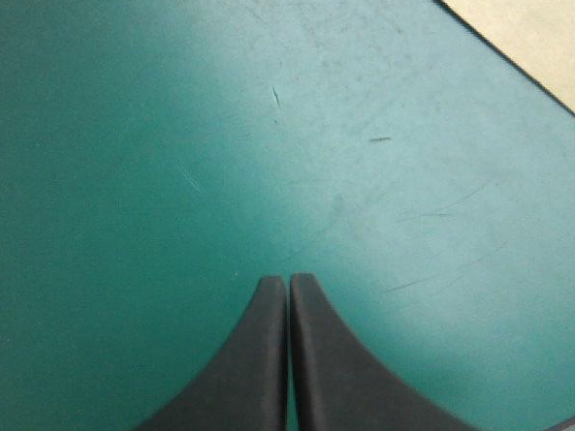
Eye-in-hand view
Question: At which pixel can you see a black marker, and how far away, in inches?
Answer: I can't answer that: there isn't a black marker in the photo.

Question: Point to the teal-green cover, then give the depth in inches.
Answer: (121, 169), 8.7 inches

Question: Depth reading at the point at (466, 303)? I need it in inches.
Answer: Close to 7.7 inches.

